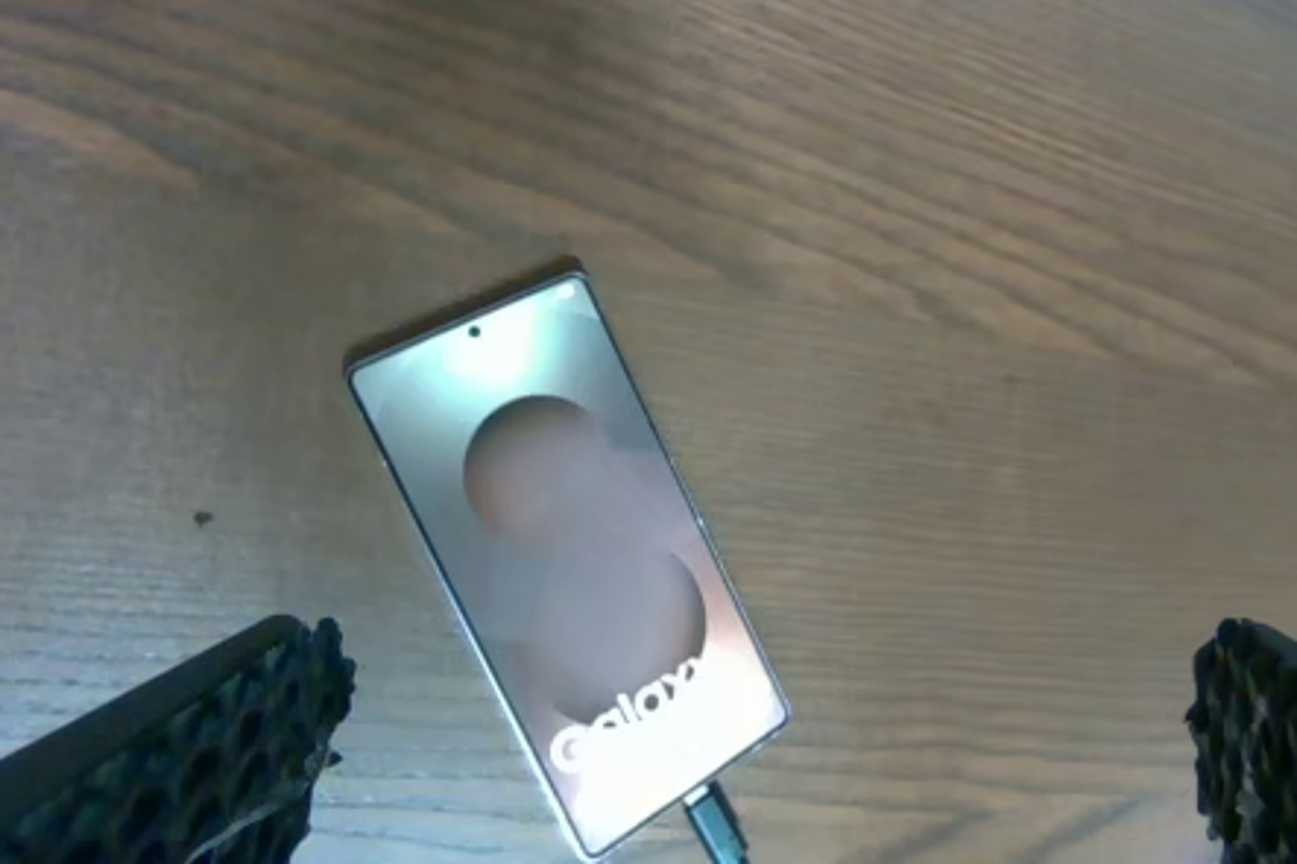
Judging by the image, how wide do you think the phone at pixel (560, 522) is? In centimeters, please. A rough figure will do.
8cm
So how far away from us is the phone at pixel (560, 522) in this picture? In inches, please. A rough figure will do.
12in
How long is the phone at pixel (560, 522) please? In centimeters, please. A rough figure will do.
16cm
